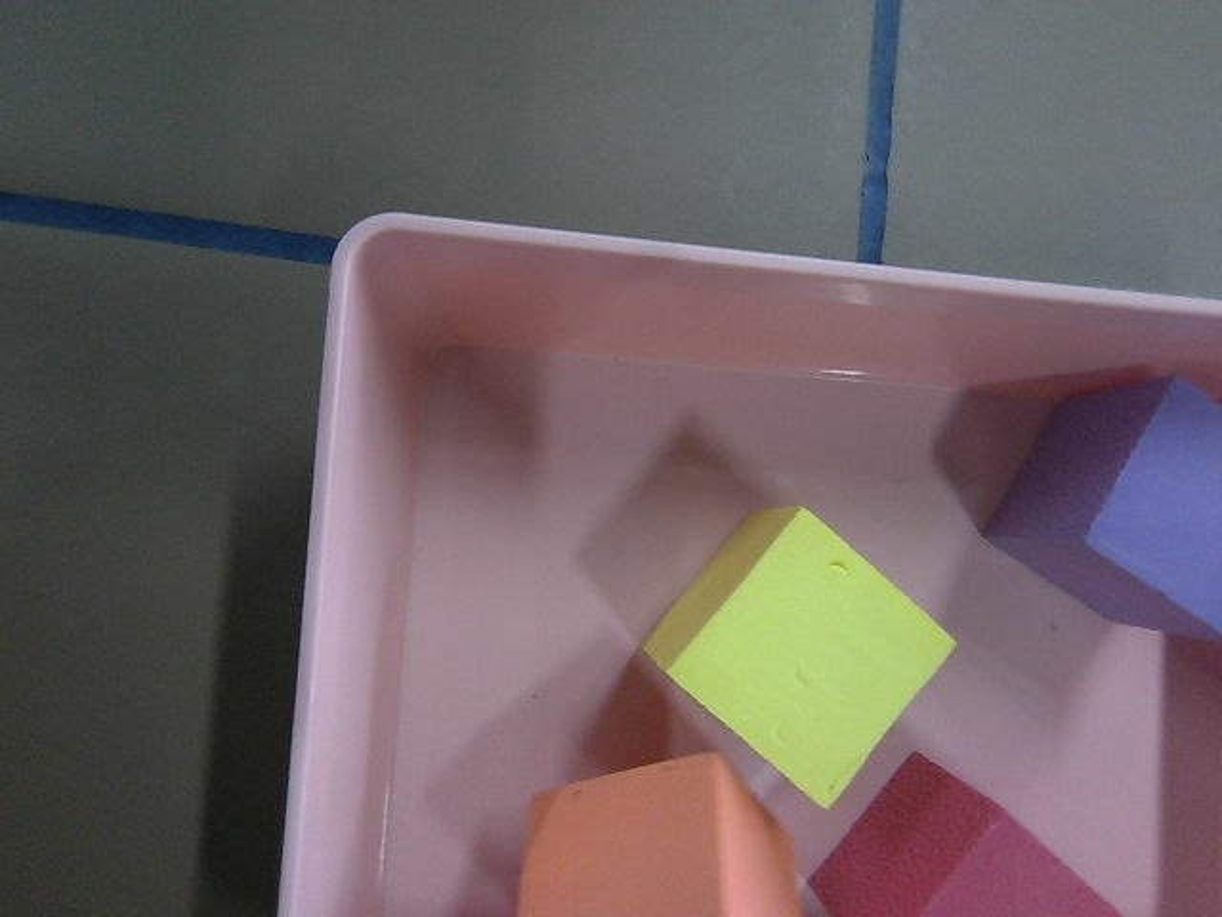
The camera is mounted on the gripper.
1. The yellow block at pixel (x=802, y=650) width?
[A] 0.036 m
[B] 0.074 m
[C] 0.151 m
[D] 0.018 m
B
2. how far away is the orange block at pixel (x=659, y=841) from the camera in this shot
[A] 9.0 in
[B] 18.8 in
A
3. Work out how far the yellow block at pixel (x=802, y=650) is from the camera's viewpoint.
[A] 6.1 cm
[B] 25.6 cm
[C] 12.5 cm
B
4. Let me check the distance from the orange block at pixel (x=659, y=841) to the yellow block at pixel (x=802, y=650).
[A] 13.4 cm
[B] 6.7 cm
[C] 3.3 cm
B
